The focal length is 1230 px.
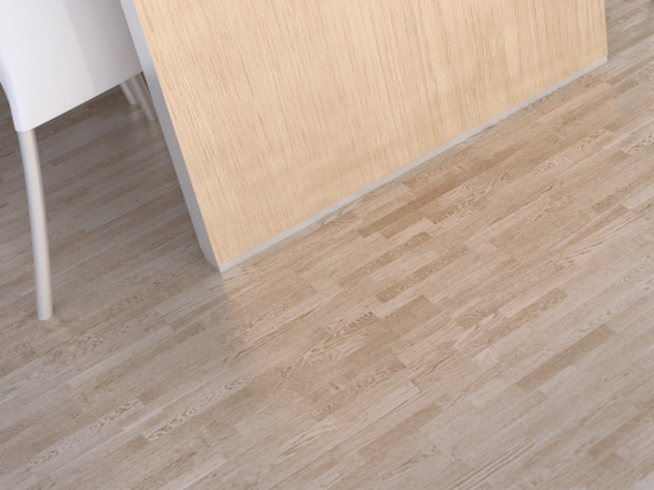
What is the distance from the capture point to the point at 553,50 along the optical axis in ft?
8.52

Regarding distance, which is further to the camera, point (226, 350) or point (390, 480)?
point (226, 350)

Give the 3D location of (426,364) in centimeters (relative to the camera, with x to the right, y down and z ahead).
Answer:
(17, 20, 209)

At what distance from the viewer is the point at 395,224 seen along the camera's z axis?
2.40 m

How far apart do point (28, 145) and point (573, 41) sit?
1153 mm

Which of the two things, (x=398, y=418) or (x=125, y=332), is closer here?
(x=398, y=418)

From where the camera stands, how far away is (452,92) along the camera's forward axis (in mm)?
2495

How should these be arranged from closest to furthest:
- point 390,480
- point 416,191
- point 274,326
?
point 390,480 < point 274,326 < point 416,191

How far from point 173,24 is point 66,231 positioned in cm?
67

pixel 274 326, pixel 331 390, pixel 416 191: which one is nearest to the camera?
pixel 331 390

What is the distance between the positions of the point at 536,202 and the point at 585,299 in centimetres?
30

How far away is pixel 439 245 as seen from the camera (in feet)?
7.63

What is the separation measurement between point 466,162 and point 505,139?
0.34 feet

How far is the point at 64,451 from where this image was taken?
6.91 feet

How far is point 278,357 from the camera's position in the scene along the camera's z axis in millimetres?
2176

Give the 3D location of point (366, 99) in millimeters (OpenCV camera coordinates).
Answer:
(77, -281, 2382)

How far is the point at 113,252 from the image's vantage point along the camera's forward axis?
98.8 inches

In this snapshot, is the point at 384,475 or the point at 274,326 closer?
the point at 384,475

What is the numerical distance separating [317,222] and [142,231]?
362mm

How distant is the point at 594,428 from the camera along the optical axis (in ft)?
6.25

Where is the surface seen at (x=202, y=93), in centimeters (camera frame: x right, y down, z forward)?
(-22, -26, 218)

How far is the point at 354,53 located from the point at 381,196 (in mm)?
315

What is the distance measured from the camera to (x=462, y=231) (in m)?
2.34
